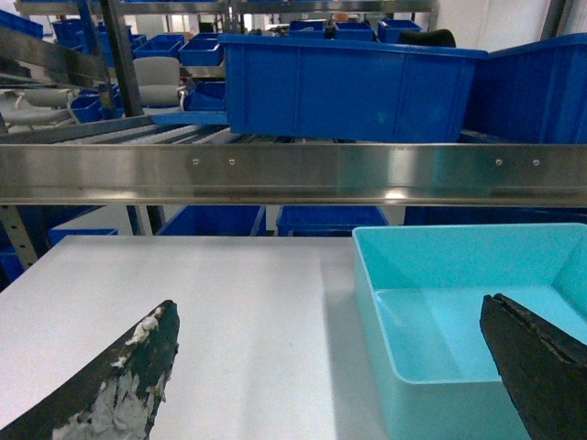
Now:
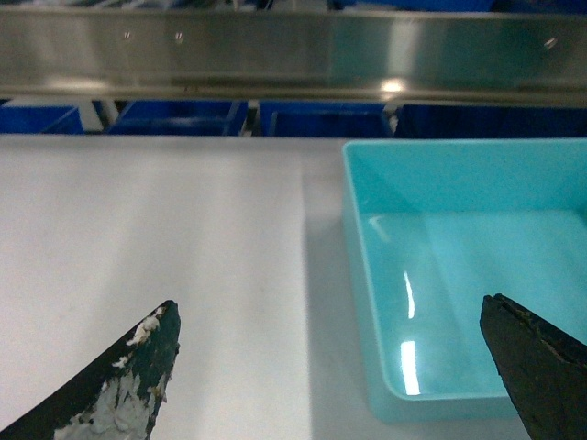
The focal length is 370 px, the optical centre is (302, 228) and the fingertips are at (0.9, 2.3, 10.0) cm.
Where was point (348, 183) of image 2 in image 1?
[360, 258]
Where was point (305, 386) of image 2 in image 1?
[330, 417]
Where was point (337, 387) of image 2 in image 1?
[358, 417]
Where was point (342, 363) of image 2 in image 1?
[361, 399]
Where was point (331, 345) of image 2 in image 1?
[351, 386]
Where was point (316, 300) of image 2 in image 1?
[337, 353]
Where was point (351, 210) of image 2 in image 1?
[364, 279]
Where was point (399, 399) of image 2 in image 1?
[408, 385]
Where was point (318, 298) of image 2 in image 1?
[339, 351]
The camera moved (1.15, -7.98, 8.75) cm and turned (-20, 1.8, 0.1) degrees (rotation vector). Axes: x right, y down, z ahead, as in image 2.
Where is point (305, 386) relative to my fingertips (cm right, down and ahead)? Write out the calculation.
Match in image 1: (330, 417)
Lens distortion: small
Corrected for the turn = (330, 417) rotated by (20, -1.8, -0.1) degrees = (316, 274)
Parallax in y = 274 − 386 = -112 px
Pixels from centre = 274 − 228 = 46 px
Depth = (focal length × move down − pixels from centre × move ahead) / parallax = (370 × (-7.98) − 46 × 8.75) / (-112) = (-2952.6 − 402.5) / (-112) = -3355.1 / (-112) = 30.0 cm
Right of the camera = (x − centre x) × depth / focal length = (305 − 302) × 30.0 / 370 = 0.2 cm
Down from the camera = (y − centre y) × depth / focal length = (386 − 228) × 30.0 / 370 = 12.8 cm
Offset = (right, down, depth) − fingertips = (0.2, 12.8, 30.0) − (0.9, 2.3, 10.0) = (-0.7, 10.5, 20.0) cm
Is that point where the fingertips would close? no
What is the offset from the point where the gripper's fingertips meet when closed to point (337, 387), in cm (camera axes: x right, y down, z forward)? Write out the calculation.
Match in image 1: (358, 417)
Lens distortion: small
Corrected for the turn = (358, 417) rotated by (20, -1.8, -0.1) degrees = (341, 273)
Parallax in y = 273 − 387 = -114 px
Pixels from centre = 273 − 228 = 45 px
Depth = (focal length × move down − pixels from centre × move ahead) / parallax = (370 × (-7.98) − 45 × 8.75) / (-114) = (-2952.6 − 393.75) / (-114) = -3346.35 / (-114) = 29.4 cm
Right of the camera = (x − centre x) × depth / focal length = (337 − 302) × 29.4 / 370 = 2.8 cm
Down from the camera = (y − centre y) × depth / focal length = (387 − 228) × 29.4 / 370 = 12.6 cm
Offset = (right, down, depth) − fingertips = (2.8, 12.6, 29.4) − (0.9, 2.3, 10.0) = (1.9, 10.3, 19.4) cm
Is that point where the fingertips would close? no
